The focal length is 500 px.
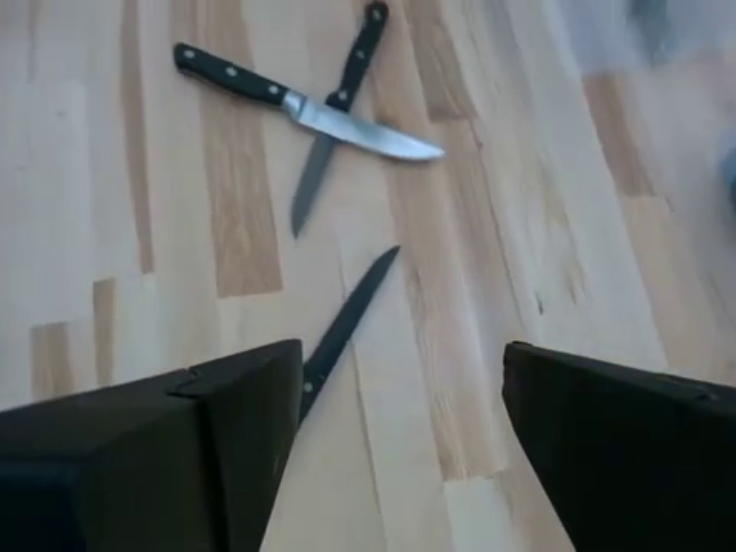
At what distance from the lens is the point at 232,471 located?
0.071 metres

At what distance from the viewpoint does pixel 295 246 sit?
36.7 centimetres

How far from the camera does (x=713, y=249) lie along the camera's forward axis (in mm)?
383

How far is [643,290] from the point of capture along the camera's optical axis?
372mm

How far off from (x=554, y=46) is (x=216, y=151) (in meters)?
0.291

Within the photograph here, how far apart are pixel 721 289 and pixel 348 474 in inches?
12.03

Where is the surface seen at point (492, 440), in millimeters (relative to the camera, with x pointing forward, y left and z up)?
(340, -85, -112)

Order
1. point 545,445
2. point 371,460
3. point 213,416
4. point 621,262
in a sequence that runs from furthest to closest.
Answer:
point 621,262
point 371,460
point 545,445
point 213,416

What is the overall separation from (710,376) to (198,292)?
1.216 feet

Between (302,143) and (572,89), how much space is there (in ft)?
0.737

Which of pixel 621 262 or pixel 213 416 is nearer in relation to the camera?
pixel 213 416

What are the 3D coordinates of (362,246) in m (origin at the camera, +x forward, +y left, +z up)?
(0.370, 0.004, 0.022)

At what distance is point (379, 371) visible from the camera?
347mm

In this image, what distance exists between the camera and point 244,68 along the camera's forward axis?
38.3cm

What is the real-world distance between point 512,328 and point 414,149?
153 millimetres

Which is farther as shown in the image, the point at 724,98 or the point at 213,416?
the point at 724,98

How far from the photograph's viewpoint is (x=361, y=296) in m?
0.357

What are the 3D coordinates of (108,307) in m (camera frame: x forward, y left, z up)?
(0.348, 0.184, -0.022)

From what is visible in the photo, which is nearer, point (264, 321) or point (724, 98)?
point (264, 321)

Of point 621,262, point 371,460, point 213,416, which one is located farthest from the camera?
point 621,262

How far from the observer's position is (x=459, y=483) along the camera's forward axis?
0.332 m

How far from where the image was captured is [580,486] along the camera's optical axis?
0.275 ft

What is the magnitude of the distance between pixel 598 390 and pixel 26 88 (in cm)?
46.6
